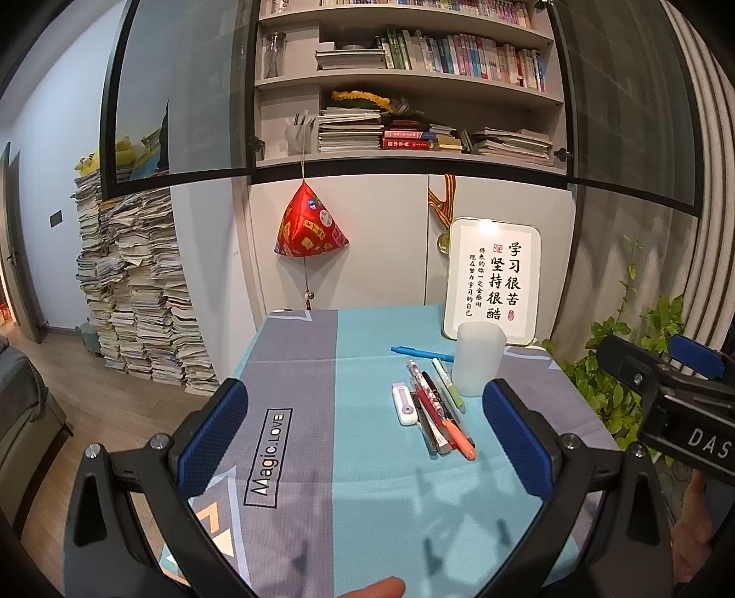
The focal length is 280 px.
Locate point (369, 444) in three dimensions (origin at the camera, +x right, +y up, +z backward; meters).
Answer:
(0.000, -0.183, -0.325)

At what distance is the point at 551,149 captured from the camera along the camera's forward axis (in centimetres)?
75.6

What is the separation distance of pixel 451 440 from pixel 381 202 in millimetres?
631

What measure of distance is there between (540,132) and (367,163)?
71.3 centimetres

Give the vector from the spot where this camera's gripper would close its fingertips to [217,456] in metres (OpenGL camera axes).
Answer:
(-0.051, -0.018, 0.056)

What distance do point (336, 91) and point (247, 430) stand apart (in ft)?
3.10

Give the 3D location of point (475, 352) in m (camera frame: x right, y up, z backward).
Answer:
(0.144, -0.070, -0.360)

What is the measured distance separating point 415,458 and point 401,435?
41mm

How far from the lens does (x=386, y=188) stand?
735 mm

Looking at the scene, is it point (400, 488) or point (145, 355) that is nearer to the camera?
point (400, 488)

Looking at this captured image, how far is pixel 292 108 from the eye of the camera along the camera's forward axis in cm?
70.5

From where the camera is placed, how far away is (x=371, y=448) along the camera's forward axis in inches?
12.54

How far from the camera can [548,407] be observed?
1.139ft

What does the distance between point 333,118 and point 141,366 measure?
1.42 meters

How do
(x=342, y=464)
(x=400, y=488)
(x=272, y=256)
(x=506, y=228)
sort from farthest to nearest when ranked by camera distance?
(x=272, y=256)
(x=506, y=228)
(x=342, y=464)
(x=400, y=488)

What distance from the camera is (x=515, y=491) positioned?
237mm

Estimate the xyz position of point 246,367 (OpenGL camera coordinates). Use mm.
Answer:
(-218, -120, -460)

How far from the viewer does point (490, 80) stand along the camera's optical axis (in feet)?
2.02

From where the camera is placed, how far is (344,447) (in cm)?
32.1

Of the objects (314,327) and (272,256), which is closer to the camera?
(314,327)

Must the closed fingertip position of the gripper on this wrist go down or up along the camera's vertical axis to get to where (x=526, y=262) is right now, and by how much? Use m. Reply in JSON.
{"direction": "up", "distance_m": 0.110}

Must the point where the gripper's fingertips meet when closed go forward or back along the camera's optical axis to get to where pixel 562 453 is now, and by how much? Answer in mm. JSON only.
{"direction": "back", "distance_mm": 72}

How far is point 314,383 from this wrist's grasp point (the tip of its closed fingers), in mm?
328

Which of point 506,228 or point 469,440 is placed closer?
point 469,440

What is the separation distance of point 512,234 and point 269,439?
553 millimetres

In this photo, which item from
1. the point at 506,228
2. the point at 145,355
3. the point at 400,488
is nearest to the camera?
the point at 400,488

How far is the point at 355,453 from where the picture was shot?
313mm
